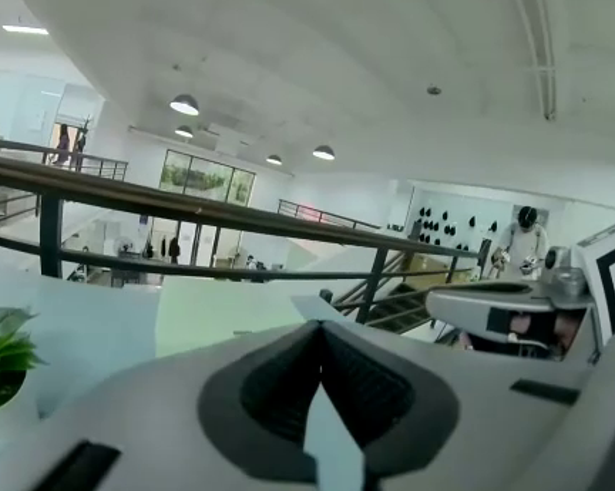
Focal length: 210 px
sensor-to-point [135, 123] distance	4.64 m
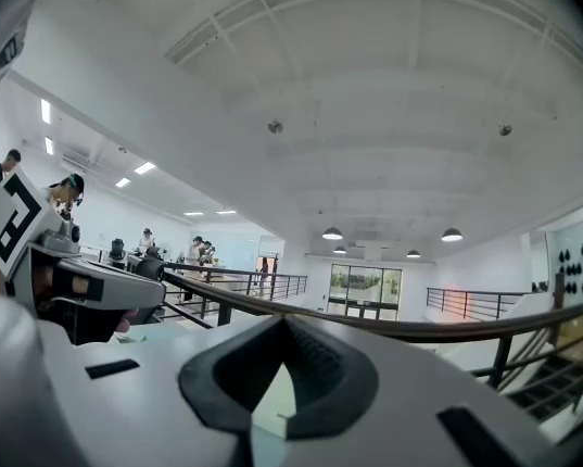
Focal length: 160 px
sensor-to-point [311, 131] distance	2.74 m
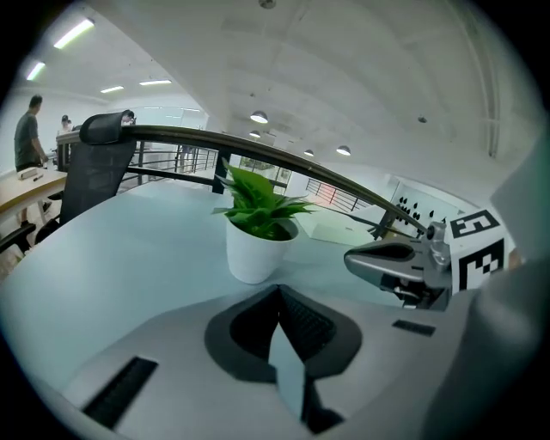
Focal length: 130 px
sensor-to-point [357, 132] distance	3.87 m
